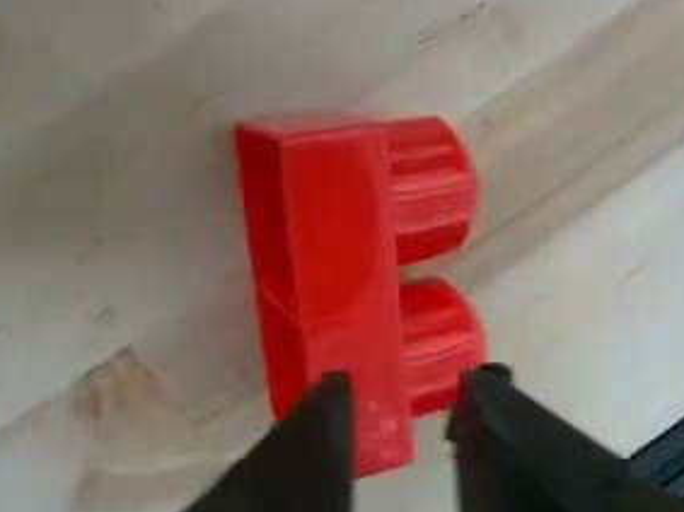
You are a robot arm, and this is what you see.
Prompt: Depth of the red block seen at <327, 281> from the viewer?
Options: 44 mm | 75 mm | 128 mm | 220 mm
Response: 128 mm

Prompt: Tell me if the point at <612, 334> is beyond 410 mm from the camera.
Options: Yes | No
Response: No

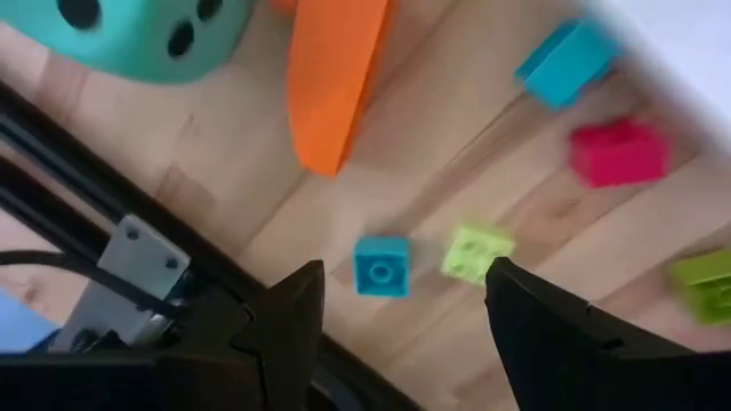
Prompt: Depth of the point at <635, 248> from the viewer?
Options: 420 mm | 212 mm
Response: 212 mm

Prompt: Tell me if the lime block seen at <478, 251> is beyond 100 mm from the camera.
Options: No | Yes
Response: Yes

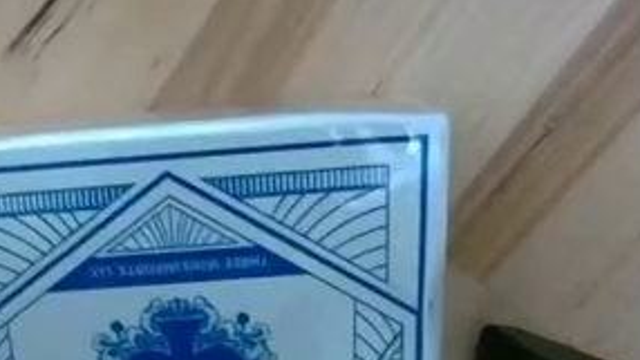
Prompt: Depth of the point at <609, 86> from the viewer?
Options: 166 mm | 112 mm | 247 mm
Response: 112 mm

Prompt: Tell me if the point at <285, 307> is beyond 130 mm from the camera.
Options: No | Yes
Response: No

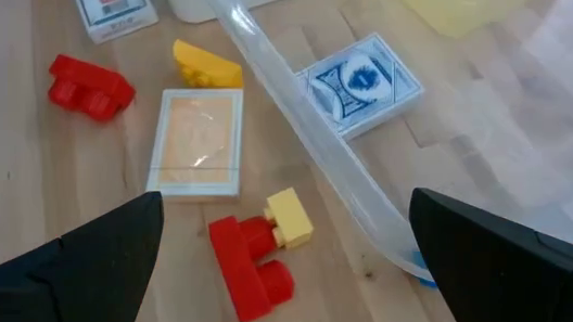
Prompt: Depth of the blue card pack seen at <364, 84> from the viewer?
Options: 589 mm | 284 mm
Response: 284 mm

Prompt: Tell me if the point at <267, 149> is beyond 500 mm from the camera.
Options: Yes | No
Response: No

